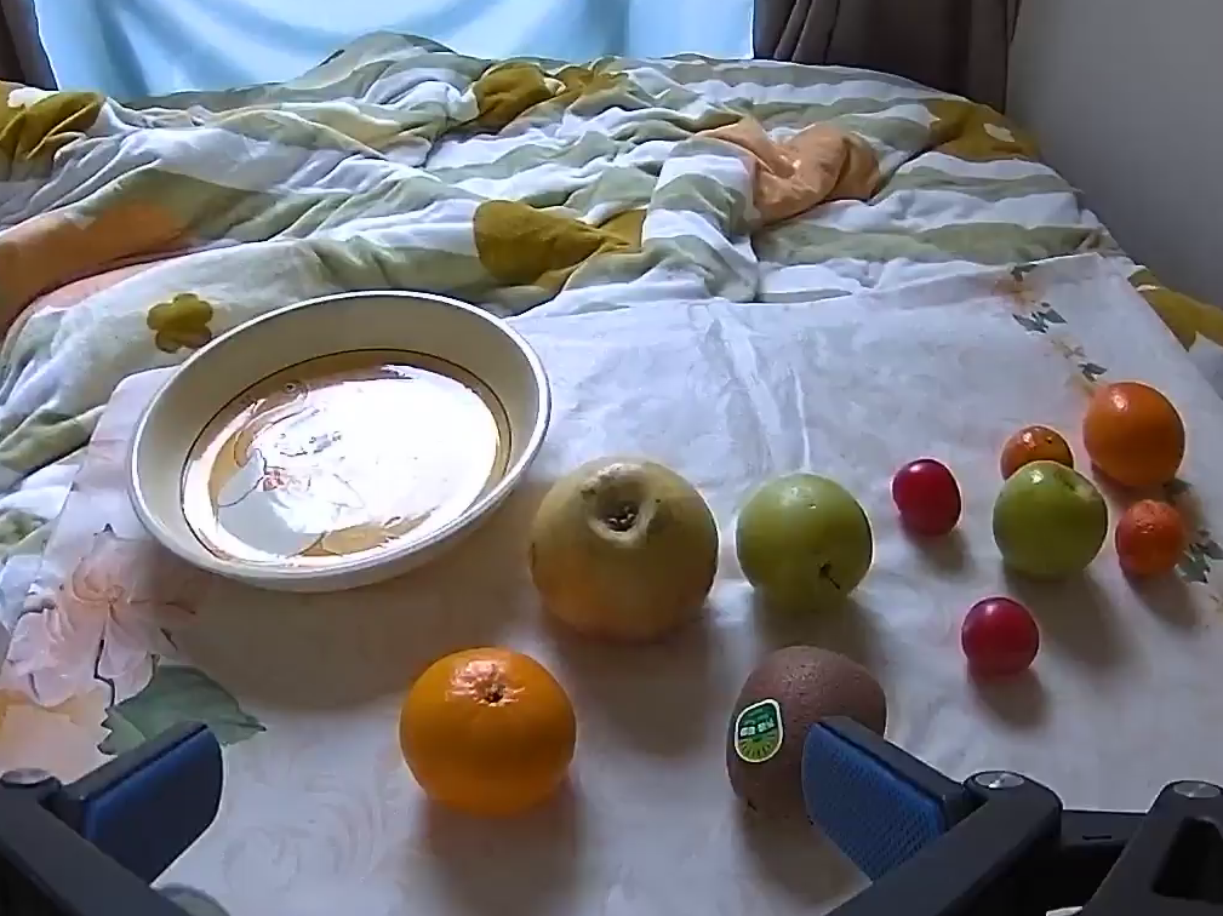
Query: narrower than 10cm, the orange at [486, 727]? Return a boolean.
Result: True
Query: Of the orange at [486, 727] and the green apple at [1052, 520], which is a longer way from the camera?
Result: The green apple
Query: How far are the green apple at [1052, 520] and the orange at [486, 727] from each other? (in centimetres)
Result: 24.0cm
